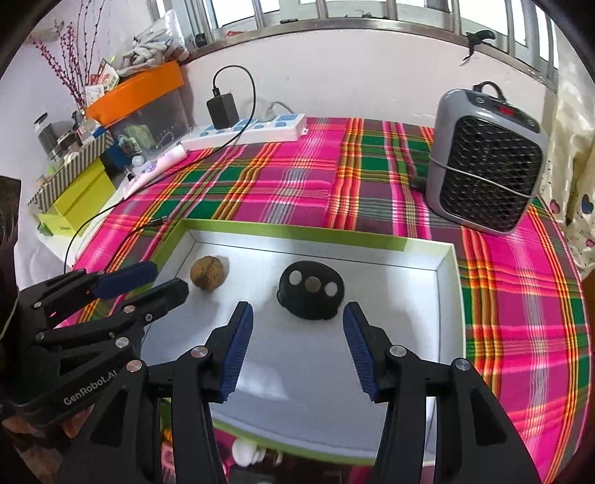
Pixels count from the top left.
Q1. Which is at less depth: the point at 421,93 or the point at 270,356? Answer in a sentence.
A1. The point at 270,356 is closest.

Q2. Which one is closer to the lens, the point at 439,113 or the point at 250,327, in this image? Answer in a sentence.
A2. The point at 250,327 is closest.

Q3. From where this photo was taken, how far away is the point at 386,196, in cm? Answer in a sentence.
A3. Its depth is about 23.1 centimeters.

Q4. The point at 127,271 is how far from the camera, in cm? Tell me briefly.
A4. Maybe 13.7 centimeters.

